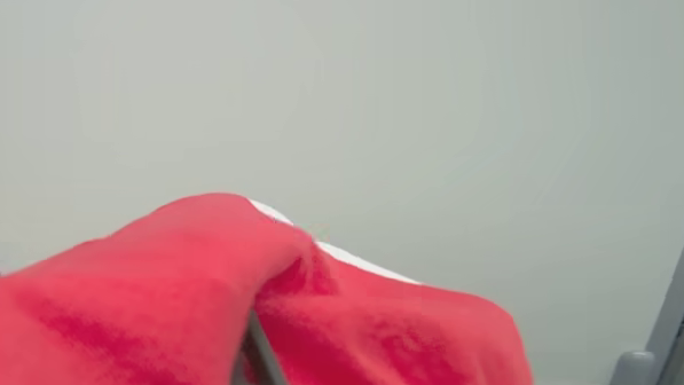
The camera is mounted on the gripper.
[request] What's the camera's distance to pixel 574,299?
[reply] Maybe 75.7 cm.
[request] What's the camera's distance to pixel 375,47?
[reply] Maybe 69.2 cm.
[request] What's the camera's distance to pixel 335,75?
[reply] Maybe 70.3 cm.
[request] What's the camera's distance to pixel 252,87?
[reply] Maybe 71.2 cm.
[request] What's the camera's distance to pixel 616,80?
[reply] Maybe 68.6 cm.
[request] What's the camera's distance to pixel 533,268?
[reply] Maybe 75.0 cm.
